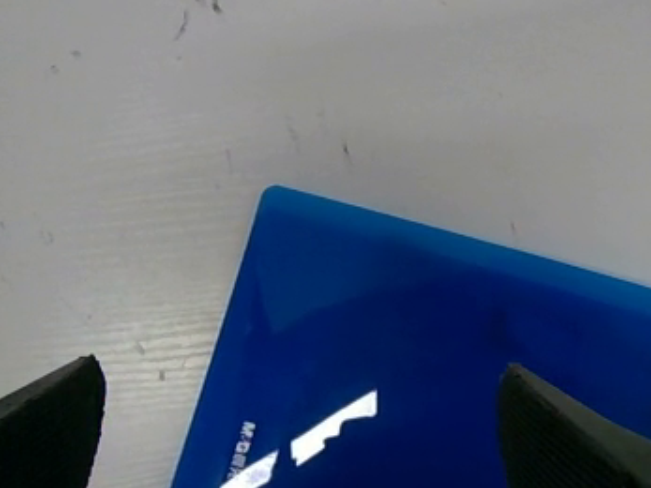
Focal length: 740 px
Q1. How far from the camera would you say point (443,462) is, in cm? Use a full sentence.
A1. Seen from the camera, point (443,462) lies at a depth of 31.4cm.

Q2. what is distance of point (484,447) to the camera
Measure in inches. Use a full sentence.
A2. The range from the camera to point (484,447) is 12.4in.

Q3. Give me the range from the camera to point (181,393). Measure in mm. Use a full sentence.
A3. The camera is separated from point (181,393) by 320mm.

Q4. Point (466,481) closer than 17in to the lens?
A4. Yes

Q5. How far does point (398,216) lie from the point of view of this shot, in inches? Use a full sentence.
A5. From the viewpoint of this photo, point (398,216) is 13.3in away.

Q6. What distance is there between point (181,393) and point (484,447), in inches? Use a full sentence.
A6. distance from point (181,393) to point (484,447) is roughly 5.3in

